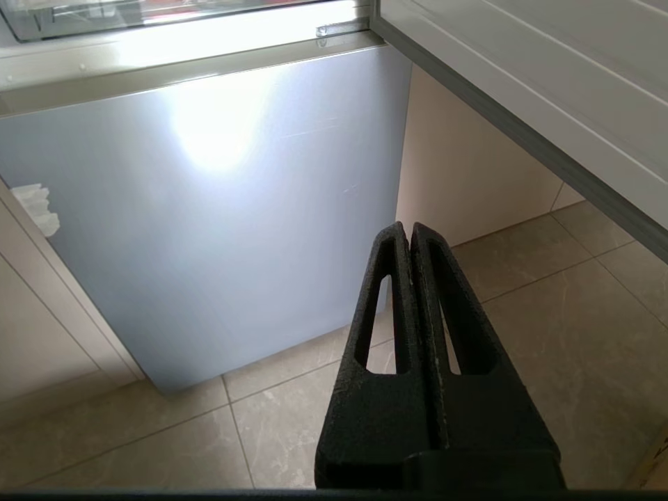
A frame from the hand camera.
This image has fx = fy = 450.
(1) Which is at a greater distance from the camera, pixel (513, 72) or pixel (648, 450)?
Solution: pixel (648, 450)
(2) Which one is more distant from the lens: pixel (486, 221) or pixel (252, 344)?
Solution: pixel (486, 221)
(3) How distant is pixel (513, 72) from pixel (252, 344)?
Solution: approx. 85.7 cm
